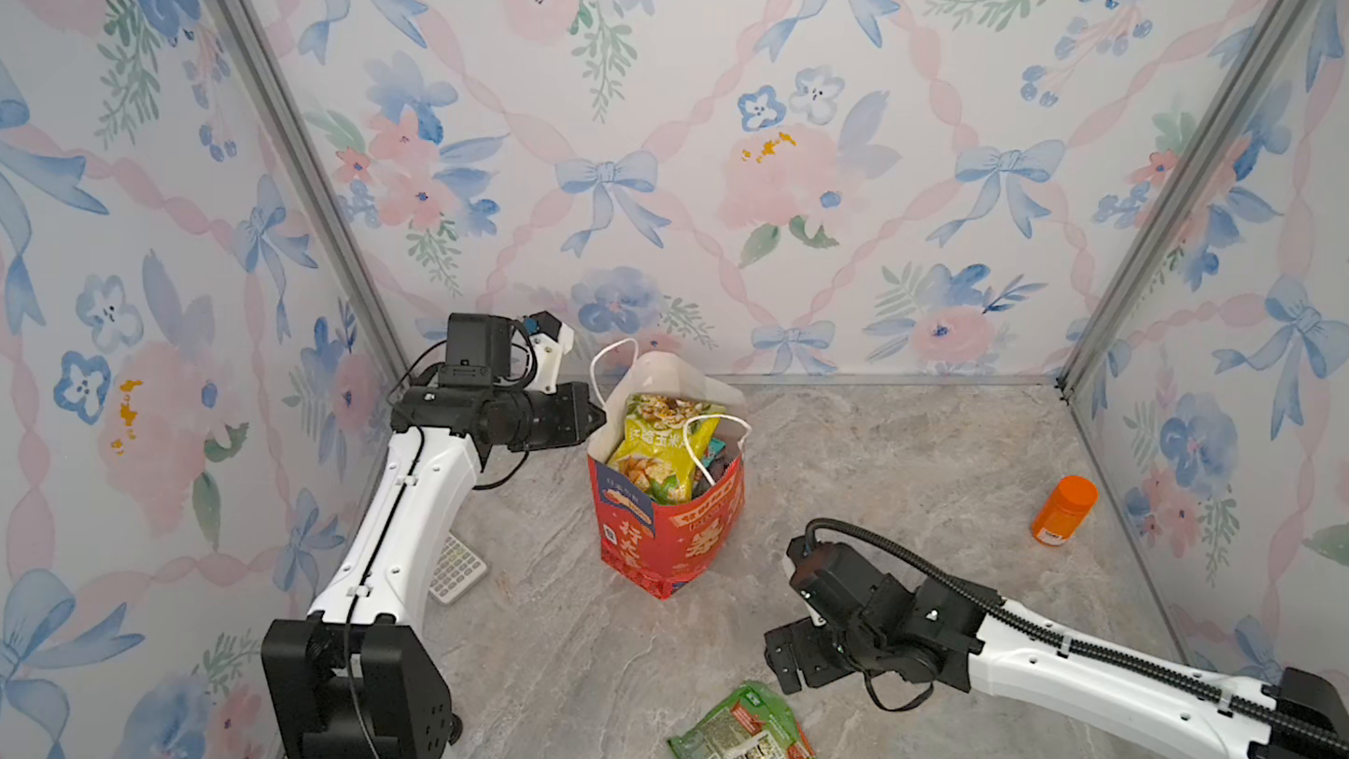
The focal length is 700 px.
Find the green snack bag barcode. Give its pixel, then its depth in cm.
(748, 748), 82.9 cm
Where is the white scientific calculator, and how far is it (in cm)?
(459, 569), 97.9 cm
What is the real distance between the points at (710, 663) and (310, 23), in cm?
91.7
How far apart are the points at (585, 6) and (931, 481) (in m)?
0.811
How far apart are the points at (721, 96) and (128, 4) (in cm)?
62.3
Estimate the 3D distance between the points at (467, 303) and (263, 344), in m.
0.338
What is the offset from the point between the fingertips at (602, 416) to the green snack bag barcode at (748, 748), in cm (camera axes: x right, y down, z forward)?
17.4, 39.5, -0.8
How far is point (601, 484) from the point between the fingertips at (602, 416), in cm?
8.2
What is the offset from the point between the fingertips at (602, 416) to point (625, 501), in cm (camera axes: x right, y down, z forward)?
2.9, 10.1, -1.1
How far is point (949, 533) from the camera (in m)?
1.039
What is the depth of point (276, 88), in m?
0.856
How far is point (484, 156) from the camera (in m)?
0.960
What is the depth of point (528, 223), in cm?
103.6
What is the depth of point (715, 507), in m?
0.818
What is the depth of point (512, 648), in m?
0.921
